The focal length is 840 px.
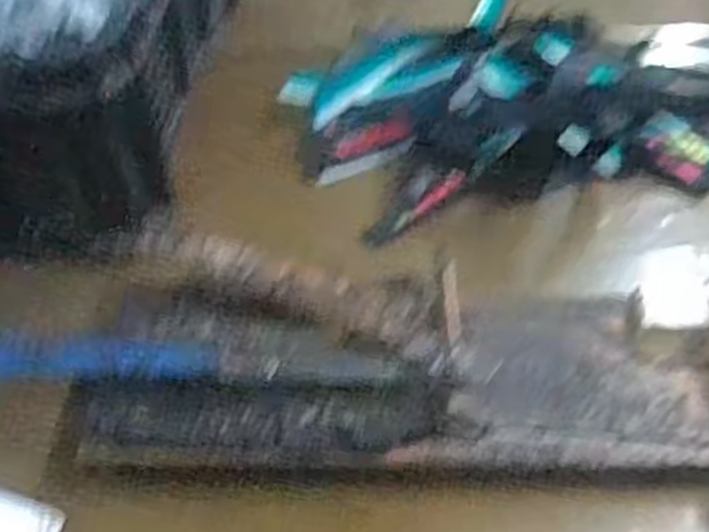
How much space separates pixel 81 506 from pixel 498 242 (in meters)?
0.380

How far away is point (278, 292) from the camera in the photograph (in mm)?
580

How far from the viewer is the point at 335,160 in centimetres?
81.8

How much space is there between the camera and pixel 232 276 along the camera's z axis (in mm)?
596

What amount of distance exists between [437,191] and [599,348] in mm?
242

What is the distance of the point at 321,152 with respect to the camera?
83.0 cm

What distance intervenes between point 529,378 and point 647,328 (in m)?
0.094

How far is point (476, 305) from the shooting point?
62.6cm

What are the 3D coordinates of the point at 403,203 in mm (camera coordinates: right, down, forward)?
(46, -55, 765)

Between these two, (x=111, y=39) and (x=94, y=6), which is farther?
(x=94, y=6)

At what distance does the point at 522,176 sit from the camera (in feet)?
2.501

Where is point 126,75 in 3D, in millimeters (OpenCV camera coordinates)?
(-170, -141, 654)

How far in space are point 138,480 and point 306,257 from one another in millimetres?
246

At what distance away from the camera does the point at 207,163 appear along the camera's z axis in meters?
0.813

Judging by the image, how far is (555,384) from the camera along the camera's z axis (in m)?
0.562

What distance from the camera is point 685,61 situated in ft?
2.925

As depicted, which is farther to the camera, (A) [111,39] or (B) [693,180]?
(B) [693,180]

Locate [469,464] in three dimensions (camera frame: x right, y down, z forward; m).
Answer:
(0.074, 0.127, 0.524)

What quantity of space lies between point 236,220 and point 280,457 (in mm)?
258

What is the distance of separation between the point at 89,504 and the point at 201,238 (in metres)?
0.201
